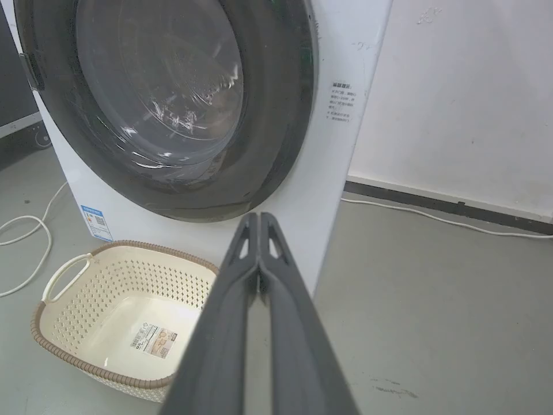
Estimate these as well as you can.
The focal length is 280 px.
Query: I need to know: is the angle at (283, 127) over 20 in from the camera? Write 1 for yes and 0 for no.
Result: 0
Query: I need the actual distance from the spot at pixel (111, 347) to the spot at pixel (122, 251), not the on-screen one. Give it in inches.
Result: 7.6 in
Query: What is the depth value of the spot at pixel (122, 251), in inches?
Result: 22.3 in
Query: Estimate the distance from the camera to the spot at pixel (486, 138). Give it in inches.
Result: 32.2 in
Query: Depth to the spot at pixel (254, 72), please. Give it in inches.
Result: 13.1 in
